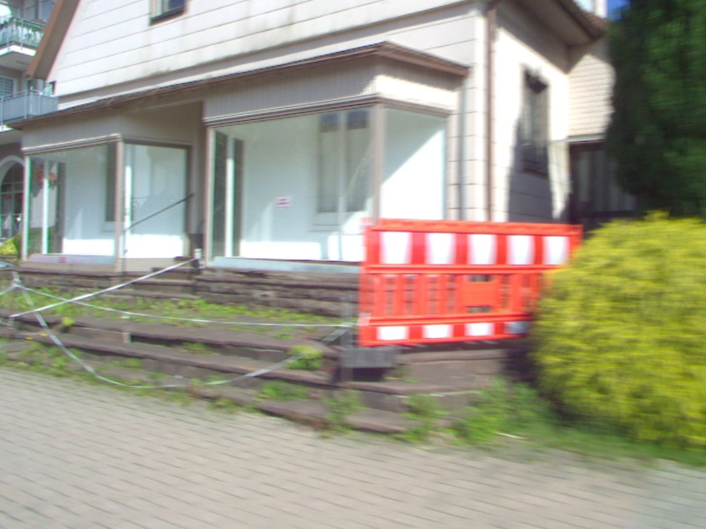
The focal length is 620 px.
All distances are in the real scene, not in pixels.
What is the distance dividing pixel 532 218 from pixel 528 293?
183 cm

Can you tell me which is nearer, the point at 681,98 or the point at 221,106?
the point at 681,98

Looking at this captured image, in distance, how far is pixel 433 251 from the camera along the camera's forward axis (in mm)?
4995

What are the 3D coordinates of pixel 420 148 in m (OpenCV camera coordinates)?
(0.87, -1.43, 7.80)

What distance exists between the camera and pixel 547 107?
364 inches

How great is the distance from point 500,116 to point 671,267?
420cm

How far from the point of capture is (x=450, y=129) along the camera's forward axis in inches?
294

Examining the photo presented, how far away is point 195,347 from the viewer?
6370 millimetres

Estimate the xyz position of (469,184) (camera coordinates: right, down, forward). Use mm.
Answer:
(1427, -932, 7378)

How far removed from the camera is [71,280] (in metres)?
10.6

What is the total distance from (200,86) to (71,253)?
235 inches

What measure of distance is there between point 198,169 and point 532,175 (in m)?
5.51

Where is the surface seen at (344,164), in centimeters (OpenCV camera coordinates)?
(-10, -135, 861)

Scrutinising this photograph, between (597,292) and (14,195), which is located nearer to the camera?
(597,292)

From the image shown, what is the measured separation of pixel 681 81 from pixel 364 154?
4270 mm

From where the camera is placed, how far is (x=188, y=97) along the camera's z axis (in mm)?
8953

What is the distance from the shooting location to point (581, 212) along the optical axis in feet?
32.3

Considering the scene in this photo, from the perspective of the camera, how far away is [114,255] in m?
11.9

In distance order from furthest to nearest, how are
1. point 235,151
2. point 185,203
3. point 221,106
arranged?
1. point 185,203
2. point 235,151
3. point 221,106

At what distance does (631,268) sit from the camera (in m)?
4.23

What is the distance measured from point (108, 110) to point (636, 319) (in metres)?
8.54

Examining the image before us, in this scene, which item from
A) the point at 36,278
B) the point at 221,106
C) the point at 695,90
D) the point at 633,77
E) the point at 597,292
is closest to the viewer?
the point at 597,292

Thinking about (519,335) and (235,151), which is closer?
(519,335)
